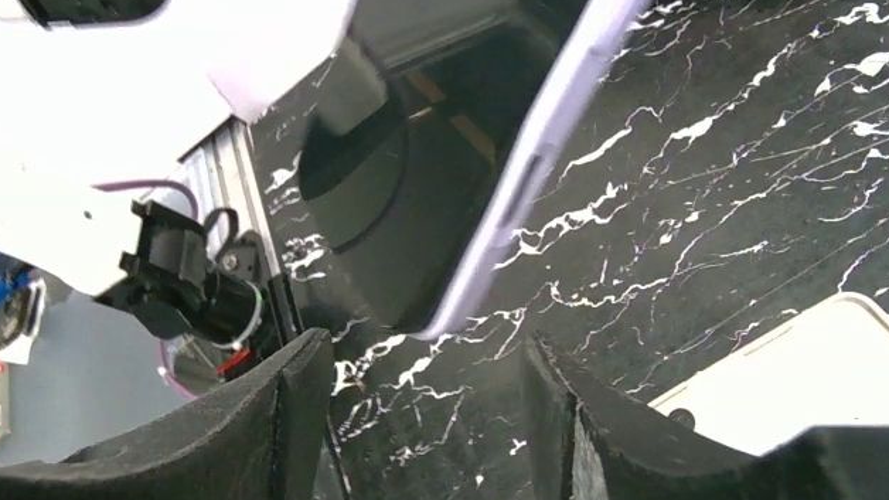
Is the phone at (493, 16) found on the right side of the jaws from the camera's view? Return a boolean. true
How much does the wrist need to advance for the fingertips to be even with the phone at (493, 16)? 3.5 cm
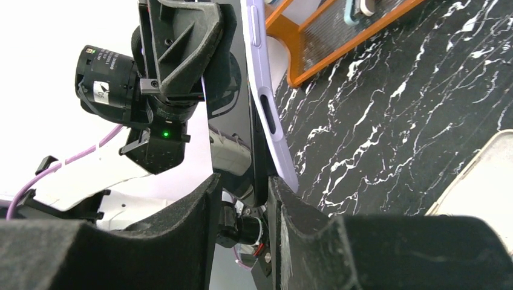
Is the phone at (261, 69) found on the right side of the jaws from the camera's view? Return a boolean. true
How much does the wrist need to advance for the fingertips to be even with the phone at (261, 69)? 2.4 cm
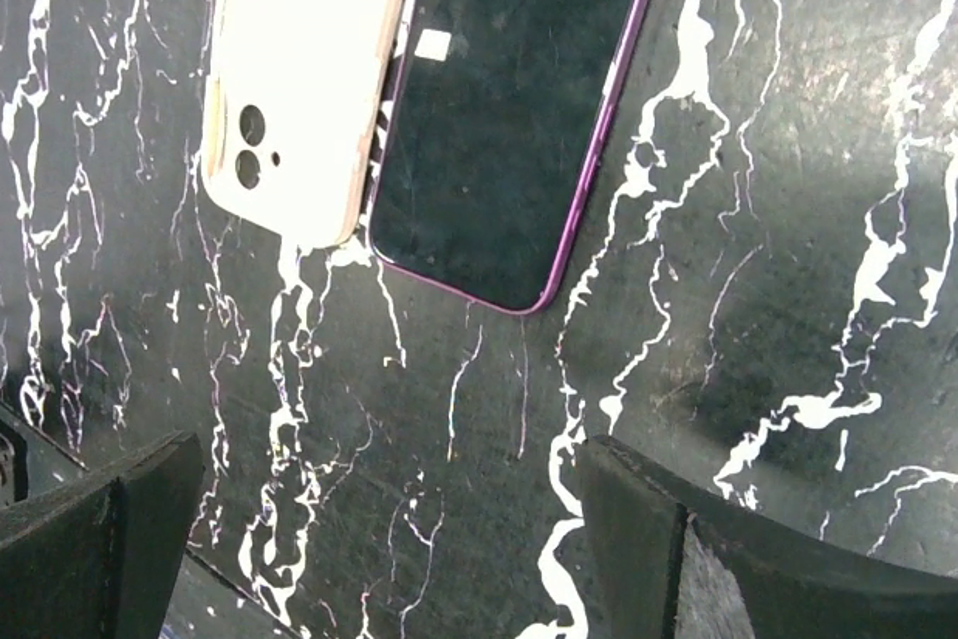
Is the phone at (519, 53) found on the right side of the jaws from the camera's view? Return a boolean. true
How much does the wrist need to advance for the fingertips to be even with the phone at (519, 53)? 11.8 cm
